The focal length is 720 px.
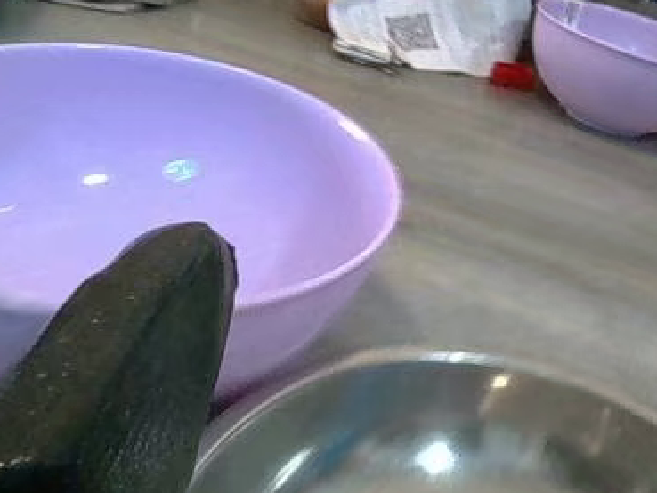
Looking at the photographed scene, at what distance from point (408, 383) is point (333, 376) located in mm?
21

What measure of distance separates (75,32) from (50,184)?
0.829 feet

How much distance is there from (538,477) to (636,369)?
3.72 inches

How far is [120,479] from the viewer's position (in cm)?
6.7

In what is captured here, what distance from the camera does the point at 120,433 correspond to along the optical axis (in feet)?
0.217

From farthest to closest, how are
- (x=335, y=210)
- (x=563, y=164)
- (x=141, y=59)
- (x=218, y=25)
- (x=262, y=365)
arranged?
(x=218, y=25), (x=563, y=164), (x=141, y=59), (x=335, y=210), (x=262, y=365)

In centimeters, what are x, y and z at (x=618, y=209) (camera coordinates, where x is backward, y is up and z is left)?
(-38.1, 2.0, -15.8)

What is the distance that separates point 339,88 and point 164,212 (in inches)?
9.35

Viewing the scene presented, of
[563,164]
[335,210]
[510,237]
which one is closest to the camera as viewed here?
[335,210]

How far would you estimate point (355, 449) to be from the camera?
182mm

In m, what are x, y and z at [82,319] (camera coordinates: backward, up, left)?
(-0.072, -0.007, 0.023)

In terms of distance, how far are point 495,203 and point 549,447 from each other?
187 millimetres

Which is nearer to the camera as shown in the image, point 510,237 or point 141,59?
point 141,59

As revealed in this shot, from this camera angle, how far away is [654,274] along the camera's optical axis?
32.4 cm

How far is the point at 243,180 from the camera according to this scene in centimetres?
25.3

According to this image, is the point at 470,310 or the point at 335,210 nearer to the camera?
the point at 335,210

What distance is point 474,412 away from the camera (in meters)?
0.192

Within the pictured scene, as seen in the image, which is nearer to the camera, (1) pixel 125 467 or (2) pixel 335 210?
(1) pixel 125 467

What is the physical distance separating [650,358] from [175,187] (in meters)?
0.187

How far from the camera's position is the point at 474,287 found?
11.33 inches

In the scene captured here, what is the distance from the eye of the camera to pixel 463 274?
294 millimetres

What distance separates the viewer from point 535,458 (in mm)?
189

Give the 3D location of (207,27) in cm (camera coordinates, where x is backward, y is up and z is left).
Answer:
(-51.3, 15.5, 8.5)
